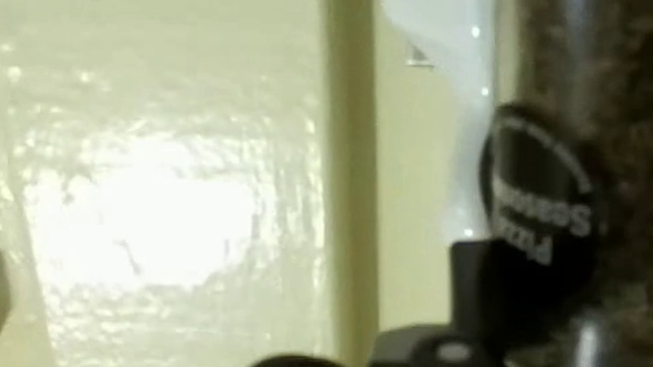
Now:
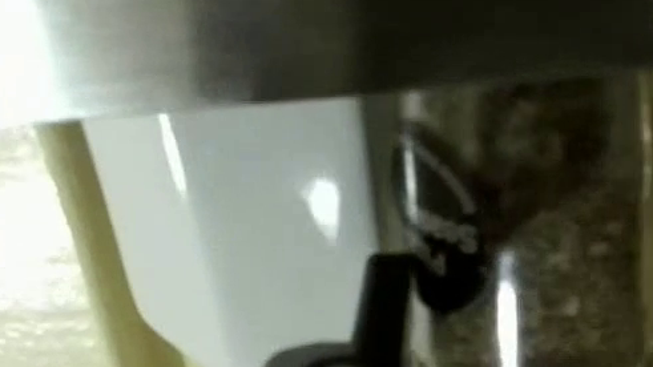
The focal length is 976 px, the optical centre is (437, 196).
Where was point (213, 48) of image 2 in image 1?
out of view
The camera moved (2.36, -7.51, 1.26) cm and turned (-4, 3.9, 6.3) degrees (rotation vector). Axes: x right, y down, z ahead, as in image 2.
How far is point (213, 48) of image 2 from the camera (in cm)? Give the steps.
Match in image 1: out of view, so can't triangulate
Depth by eye ≈ 11.6 cm
